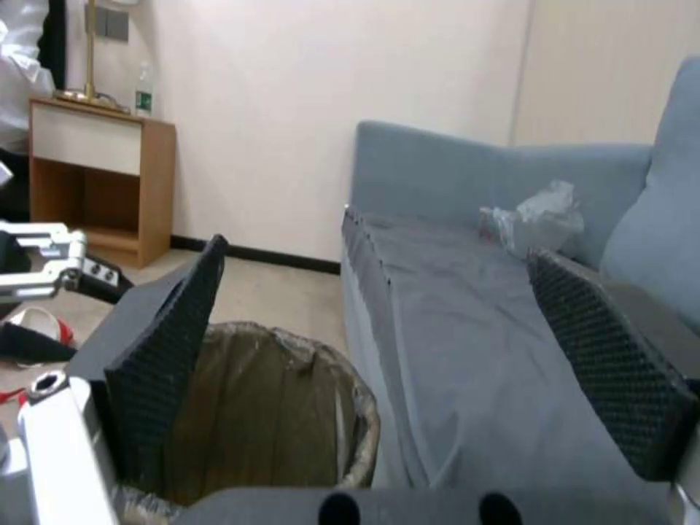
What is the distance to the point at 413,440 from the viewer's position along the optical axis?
28.8 centimetres

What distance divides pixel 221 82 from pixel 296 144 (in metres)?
0.360

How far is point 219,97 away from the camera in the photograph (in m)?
1.491

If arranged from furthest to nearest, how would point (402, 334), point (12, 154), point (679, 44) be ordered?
1. point (12, 154)
2. point (679, 44)
3. point (402, 334)

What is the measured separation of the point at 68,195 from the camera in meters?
1.371

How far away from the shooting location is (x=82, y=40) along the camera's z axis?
1.395m

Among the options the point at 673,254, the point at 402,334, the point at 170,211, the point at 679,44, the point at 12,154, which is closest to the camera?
the point at 402,334

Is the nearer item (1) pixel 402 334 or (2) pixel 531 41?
(1) pixel 402 334

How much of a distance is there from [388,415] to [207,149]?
1.424 metres

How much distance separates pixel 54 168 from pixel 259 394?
1364mm

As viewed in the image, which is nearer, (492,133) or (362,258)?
(362,258)

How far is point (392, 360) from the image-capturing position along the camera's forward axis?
39.5cm

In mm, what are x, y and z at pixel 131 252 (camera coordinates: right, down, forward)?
(-820, -31, 1316)

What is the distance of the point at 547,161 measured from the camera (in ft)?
3.815

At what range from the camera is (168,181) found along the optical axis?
1.461 metres

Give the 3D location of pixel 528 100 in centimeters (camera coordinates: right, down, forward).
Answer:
(78.6, -54.2, 156.5)

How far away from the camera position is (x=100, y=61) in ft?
4.617

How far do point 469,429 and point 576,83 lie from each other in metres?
1.353

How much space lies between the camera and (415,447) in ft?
0.926

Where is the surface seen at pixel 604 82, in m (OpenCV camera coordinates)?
(0.811, -0.438, 1.124)

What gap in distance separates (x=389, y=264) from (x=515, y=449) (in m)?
0.376

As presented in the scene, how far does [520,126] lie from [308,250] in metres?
1.062

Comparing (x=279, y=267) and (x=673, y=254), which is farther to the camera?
(x=279, y=267)
